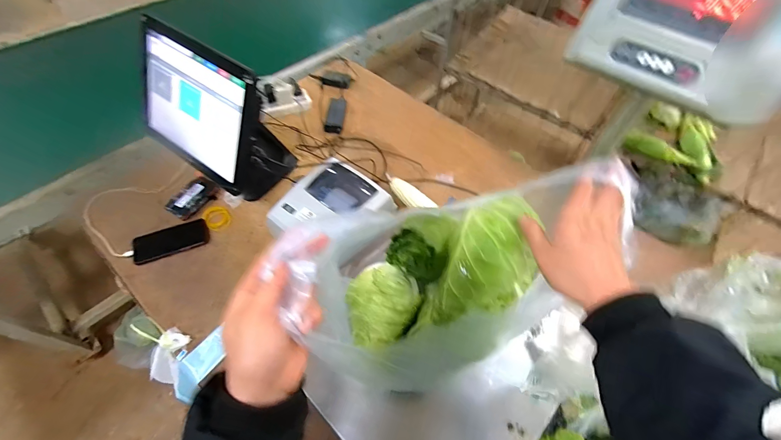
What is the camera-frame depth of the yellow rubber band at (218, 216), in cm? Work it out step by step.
Edge pixels: (205, 222), (229, 210)
Actual size across the view ≈ 6.8 cm
Apparent size = √((229 − 205)² + (222 − 210)²) = 27 px
Focal length ≈ 340 px
Distance = focal length × actual size / apparent size = 340 × 6.8 / 27 = 85.6 cm
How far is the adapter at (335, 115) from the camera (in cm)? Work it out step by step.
Edge pixels: (340, 96), (332, 133)
Actual size across the view ≈ 12.2 cm
Apparent size = √((340 − 332)² + (133 − 96)²) = 38 px
Distance = focal length × actual size / apparent size = 340 × 12.2 / 38 = 109.2 cm
